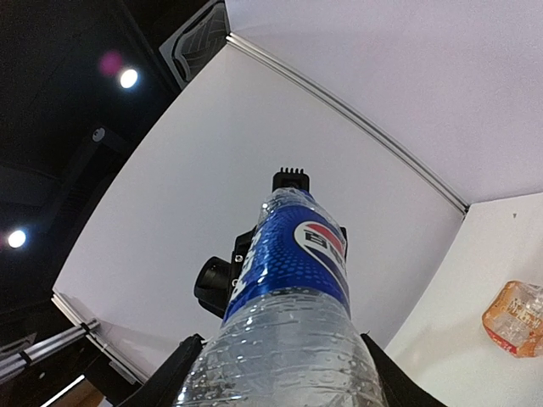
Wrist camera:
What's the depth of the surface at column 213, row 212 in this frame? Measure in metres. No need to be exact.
about 0.79 m
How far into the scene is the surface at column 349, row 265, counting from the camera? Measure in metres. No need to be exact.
about 0.79 m
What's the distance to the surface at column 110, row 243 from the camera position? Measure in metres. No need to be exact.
about 0.77 m
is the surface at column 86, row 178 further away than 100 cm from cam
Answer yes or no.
yes
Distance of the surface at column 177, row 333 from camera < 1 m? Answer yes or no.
yes
